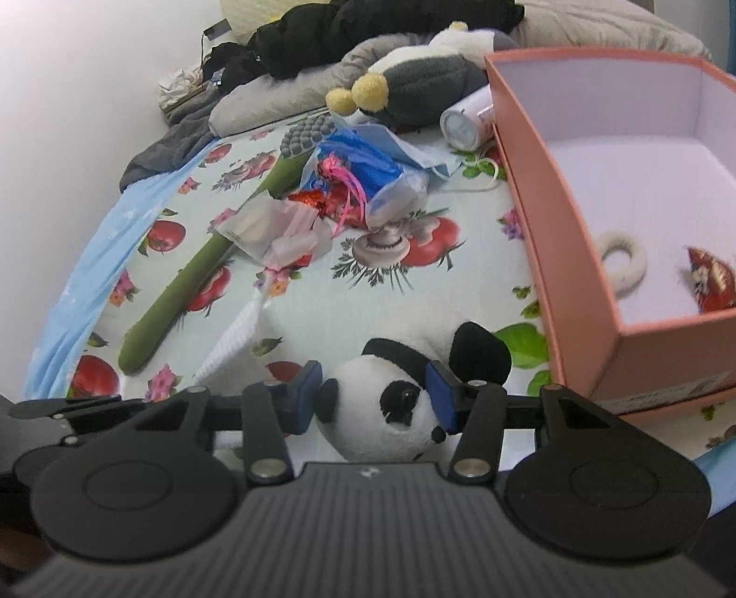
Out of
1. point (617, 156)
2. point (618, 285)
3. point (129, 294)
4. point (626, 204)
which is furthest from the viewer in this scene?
point (129, 294)

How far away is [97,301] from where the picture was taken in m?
0.449

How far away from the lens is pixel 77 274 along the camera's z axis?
0.591m

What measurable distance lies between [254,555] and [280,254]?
0.317m

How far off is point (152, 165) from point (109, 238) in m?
0.264

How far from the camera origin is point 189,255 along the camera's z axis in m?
0.437

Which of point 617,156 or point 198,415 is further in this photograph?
point 617,156

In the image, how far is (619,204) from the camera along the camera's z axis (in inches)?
10.02

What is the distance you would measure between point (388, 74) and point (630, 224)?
1.038ft

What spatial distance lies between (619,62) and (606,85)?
0.036 metres

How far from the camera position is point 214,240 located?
0.389 m

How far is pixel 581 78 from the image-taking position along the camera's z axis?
10.70 inches

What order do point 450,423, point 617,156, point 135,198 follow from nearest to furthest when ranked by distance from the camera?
point 450,423
point 617,156
point 135,198

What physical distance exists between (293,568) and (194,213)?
565mm

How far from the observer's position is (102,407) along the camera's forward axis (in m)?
0.160

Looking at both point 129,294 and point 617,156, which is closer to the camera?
point 617,156

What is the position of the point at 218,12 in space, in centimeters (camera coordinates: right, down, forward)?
(-90.0, -168.6, 138.3)

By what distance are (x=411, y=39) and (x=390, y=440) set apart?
670 millimetres

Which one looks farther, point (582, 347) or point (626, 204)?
point (626, 204)

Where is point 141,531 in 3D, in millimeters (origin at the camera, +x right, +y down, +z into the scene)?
(-37, 39, 39)

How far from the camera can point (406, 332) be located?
0.175 metres

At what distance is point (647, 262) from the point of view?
208 mm

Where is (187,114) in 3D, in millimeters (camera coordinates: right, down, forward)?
(-594, -596, 908)
